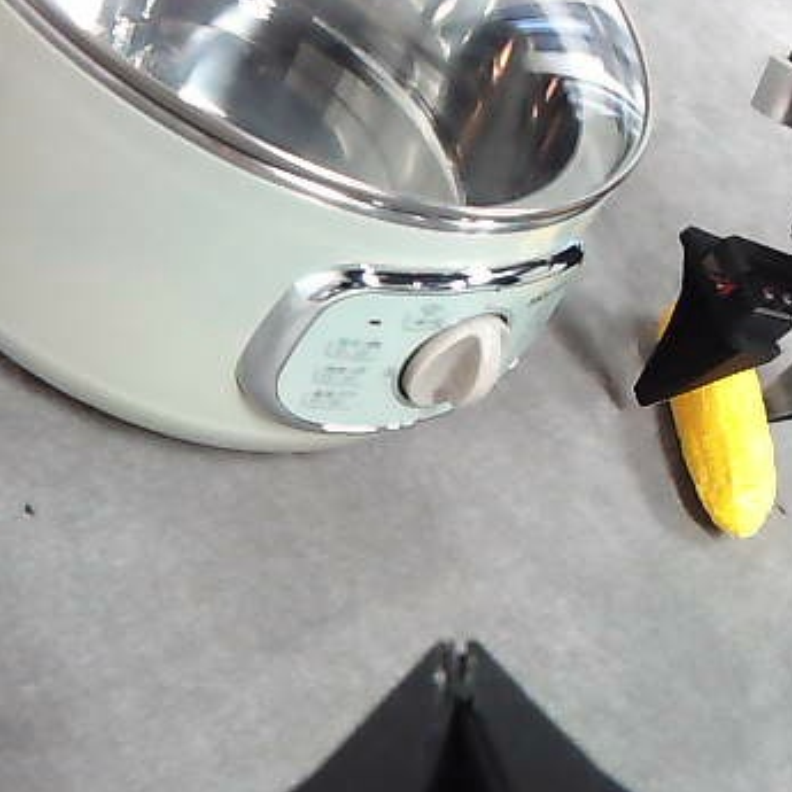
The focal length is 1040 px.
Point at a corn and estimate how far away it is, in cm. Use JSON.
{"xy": [719, 444], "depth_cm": 47.0}
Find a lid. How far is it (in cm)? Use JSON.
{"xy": [350, 53], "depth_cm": 44.4}
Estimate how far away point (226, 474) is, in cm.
37.1
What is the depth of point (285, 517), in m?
0.37
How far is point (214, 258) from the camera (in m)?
0.28
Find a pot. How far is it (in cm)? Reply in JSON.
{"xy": [97, 237], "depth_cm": 28.2}
